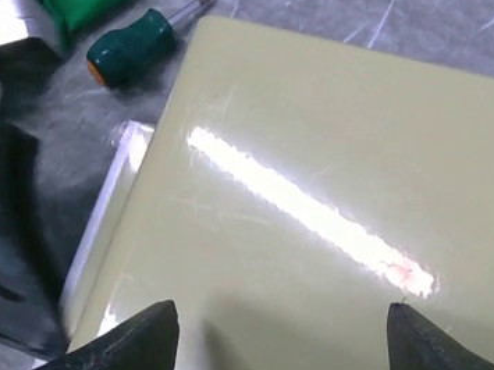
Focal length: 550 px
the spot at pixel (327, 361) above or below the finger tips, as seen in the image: below
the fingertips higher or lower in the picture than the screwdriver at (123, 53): lower
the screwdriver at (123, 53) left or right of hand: left
